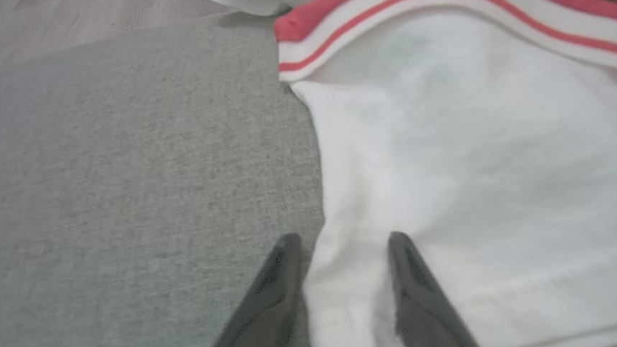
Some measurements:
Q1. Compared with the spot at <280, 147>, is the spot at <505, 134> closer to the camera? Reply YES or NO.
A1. YES.

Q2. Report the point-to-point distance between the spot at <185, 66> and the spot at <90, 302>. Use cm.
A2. 11.0

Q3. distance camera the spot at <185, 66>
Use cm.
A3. 17.4

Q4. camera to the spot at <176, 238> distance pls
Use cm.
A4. 11.7

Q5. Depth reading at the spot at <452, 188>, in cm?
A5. 9.8

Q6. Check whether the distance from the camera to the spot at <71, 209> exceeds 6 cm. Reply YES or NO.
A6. YES.

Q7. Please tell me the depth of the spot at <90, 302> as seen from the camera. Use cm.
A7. 11.0

